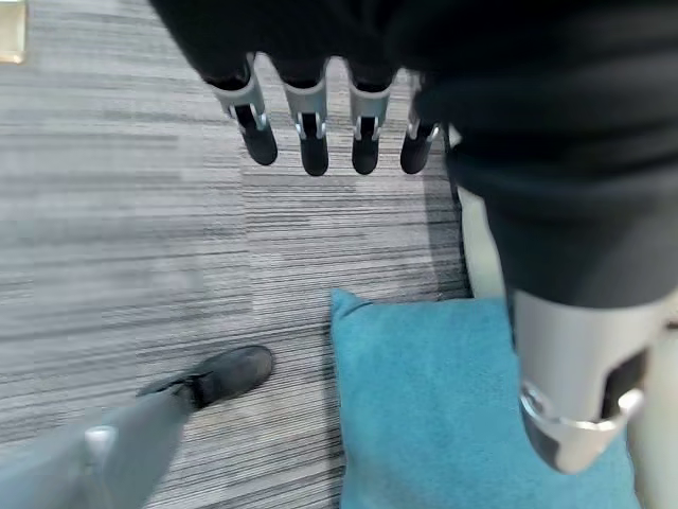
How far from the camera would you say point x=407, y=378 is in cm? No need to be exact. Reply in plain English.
It's 41 cm away.

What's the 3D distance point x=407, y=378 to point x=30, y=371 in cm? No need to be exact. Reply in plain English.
Just about 52 cm.

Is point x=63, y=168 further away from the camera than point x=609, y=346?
yes

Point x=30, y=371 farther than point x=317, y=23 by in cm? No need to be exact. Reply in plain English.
Looks like 39 cm.

